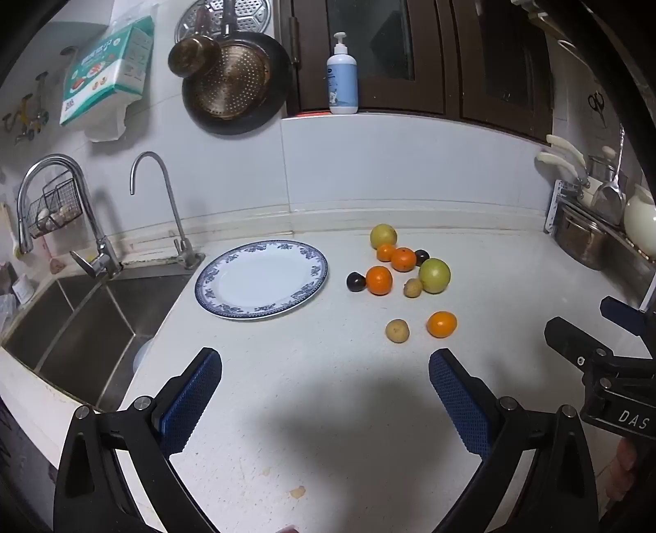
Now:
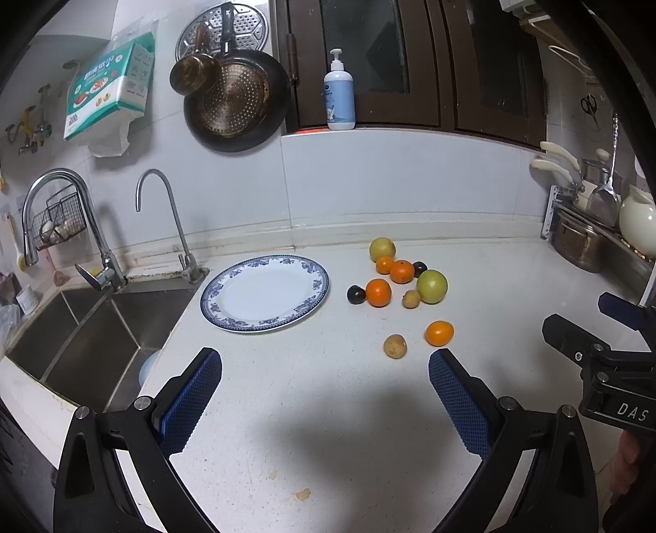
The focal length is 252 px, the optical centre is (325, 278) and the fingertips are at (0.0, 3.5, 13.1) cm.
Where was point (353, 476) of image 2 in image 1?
[350, 475]
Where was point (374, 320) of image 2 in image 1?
[374, 309]
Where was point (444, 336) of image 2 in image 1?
[447, 327]
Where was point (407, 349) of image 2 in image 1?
[409, 333]
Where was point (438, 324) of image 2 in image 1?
[440, 315]
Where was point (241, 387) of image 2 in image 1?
[234, 378]
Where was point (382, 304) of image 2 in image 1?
[383, 292]
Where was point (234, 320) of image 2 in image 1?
[229, 307]
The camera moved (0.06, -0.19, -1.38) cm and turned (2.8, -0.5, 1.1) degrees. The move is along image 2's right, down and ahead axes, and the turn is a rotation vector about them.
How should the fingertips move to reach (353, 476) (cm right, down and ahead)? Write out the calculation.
Same point in image 1: (350, 475)
Lens distortion: too large to triangulate
Depth by eye ≈ 16.6 cm
Right of the camera ≈ 2.4 cm
Down from the camera ≈ 17.0 cm
From the fingertips = (right, down, depth) − fingertips = (2.4, 17.0, 16.6) − (0.0, 3.5, 13.1) = (2.4, 13.5, 3.5) cm
Between the fingers? no
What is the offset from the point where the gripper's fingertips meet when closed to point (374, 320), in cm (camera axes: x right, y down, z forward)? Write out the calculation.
Same point in image 1: (374, 309)
Lens distortion: small
Without the rotation = (374, 309) rotated by (-2.8, 0.5, -1.1) degrees = (377, 321)
Shift in x = 377 − 374 = 3 px, too small to triangulate
Depth by eye ≈ 33.8 cm
Right of the camera ≈ 6.8 cm
Down from the camera ≈ 5.8 cm
From the fingertips = (right, down, depth) − fingertips = (6.8, 5.8, 33.8) − (0.0, 3.5, 13.1) = (6.8, 2.3, 20.7) cm
Between the fingers? no
